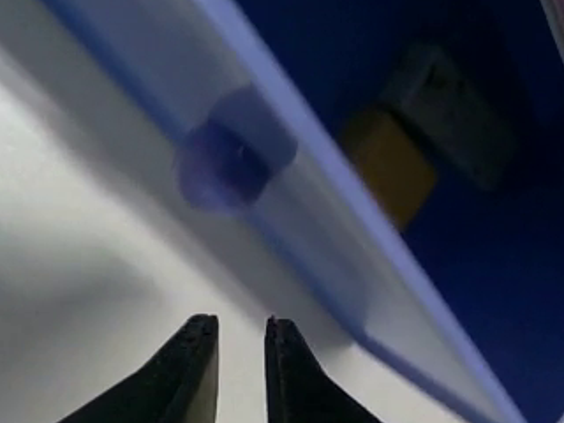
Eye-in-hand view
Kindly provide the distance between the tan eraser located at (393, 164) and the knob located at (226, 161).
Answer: Straight line: 79 millimetres.
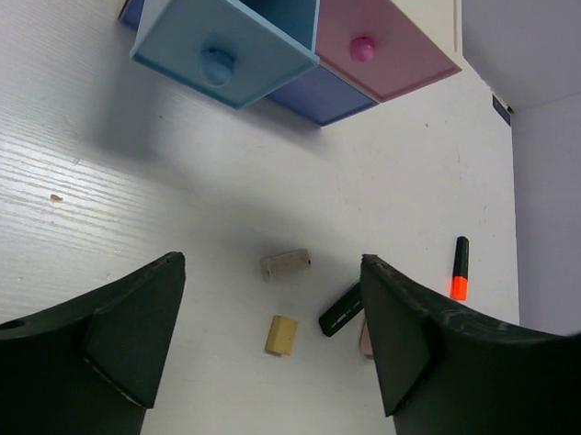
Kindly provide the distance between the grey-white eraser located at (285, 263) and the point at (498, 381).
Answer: Straight line: 295 millimetres.
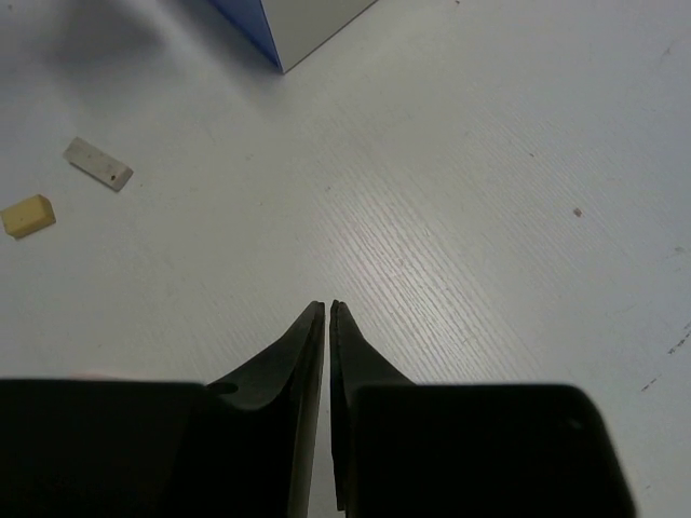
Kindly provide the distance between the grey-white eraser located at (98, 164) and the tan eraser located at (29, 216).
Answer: Straight line: 66 millimetres.
